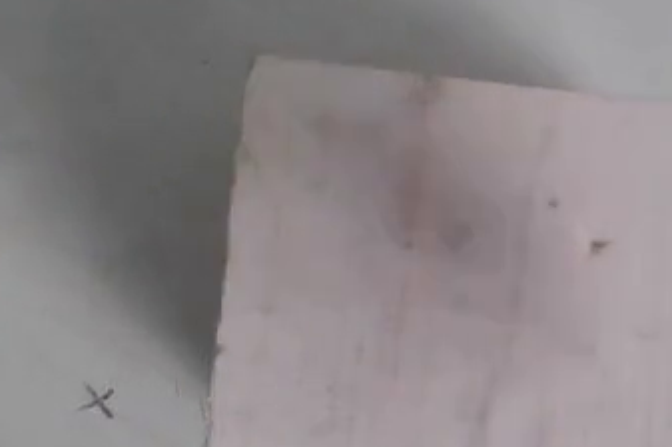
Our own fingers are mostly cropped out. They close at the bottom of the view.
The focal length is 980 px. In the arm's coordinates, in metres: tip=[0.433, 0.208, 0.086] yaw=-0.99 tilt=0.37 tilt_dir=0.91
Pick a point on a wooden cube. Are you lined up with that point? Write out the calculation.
Wooden cube: pixel (479, 316)
Spot straight below the gripper: (335, 394)
Error right in the picture ≈ 0.021 m
Error up in the picture ≈ 0.012 m
Picture right, in the arm's axes = (cos(yaw), sin(yaw)) = (cos(-0.99), sin(-0.99)) = (0.549, -0.836)
Picture up, in the arm's axes = (-sin(yaw), cos(yaw)) = (0.836, 0.549)
Move = error right * picture right + error up * picture up = 0.021 * (0.549, -0.836) + 0.012 * (0.836, 0.549) = (0.022, -0.011) m
Goal = tip + move = (0.433, 0.208) + (0.022, -0.011) = (0.455, 0.197) m
Length of the move = sqrt(0.022^2 + (-0.011)^2) = 0.025 m
Lined up (within 0.02 m)? 0.025 >= 0.02, so no
